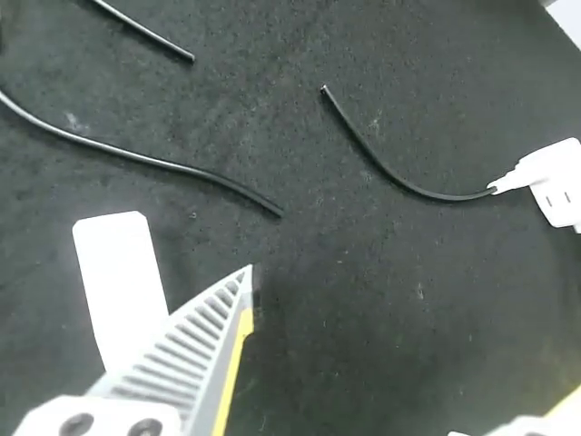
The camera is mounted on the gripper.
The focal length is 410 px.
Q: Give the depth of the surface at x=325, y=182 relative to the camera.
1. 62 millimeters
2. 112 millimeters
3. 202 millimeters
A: 3
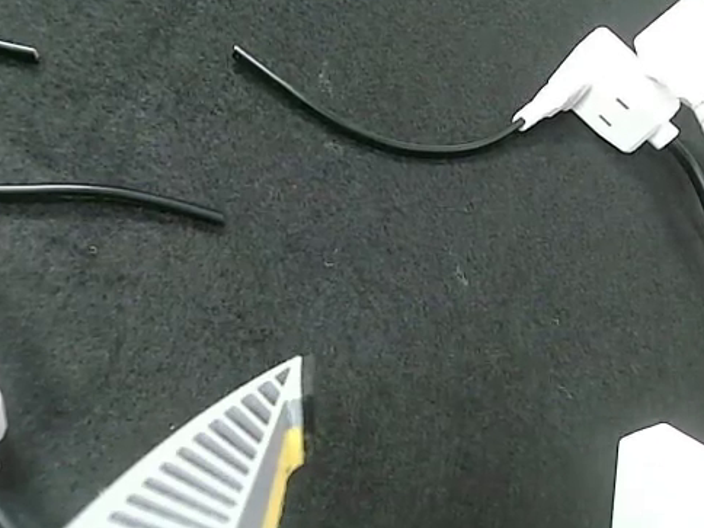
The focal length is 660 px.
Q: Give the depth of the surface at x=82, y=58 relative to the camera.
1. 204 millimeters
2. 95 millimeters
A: 1
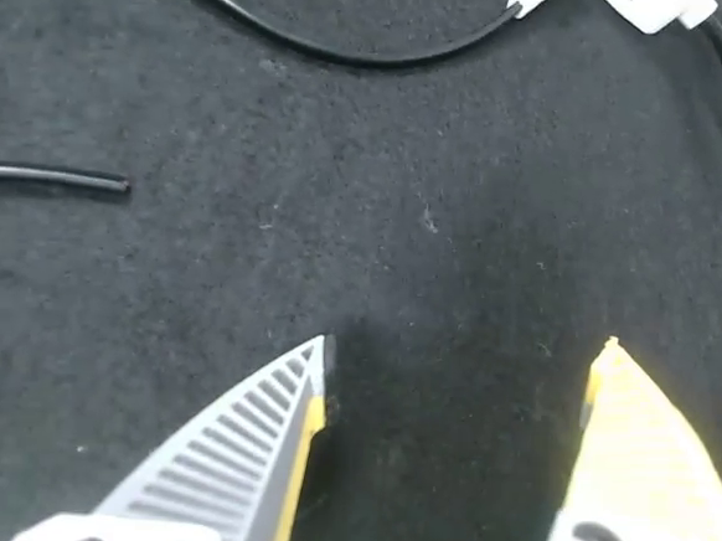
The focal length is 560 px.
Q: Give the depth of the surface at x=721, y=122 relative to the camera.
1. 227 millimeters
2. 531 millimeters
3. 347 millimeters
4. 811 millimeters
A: 1
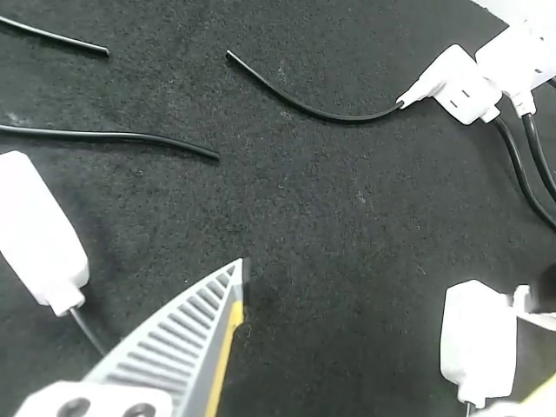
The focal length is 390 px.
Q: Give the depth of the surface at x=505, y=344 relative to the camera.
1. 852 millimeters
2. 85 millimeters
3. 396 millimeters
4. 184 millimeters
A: 4
